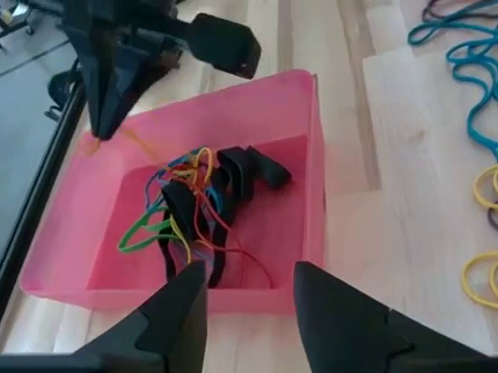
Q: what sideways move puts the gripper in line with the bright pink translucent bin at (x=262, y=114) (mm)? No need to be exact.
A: 29 millimeters right
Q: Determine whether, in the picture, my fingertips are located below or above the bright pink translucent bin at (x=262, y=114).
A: below
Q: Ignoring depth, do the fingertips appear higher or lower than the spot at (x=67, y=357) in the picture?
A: higher
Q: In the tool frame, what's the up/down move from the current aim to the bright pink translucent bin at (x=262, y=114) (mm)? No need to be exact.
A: 23 millimeters up
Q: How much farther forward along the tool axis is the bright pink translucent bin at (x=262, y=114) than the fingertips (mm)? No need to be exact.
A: approx. 252 millimeters
